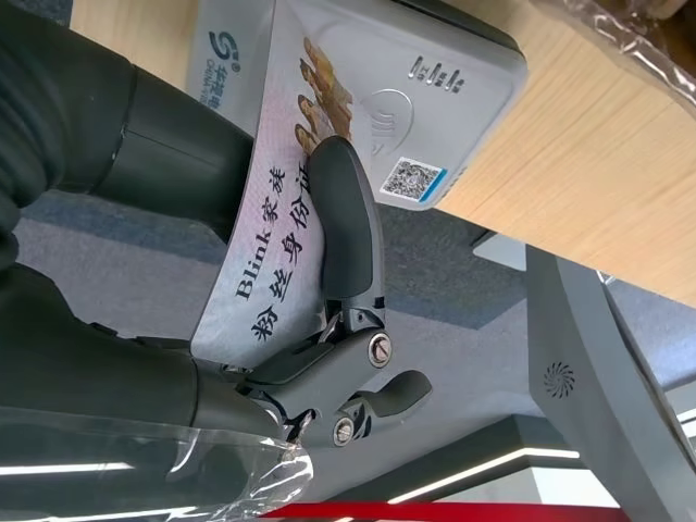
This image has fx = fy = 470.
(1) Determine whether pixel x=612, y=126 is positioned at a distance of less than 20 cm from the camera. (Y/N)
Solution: N.
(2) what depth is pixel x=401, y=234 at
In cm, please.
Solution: 146.2 cm.
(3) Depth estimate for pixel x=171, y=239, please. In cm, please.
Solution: 129.8 cm.
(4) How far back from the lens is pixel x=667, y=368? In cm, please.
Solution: 272.6 cm.
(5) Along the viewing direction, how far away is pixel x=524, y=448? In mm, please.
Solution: 2881 mm.
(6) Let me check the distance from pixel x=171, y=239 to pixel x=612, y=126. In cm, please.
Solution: 123.0 cm.
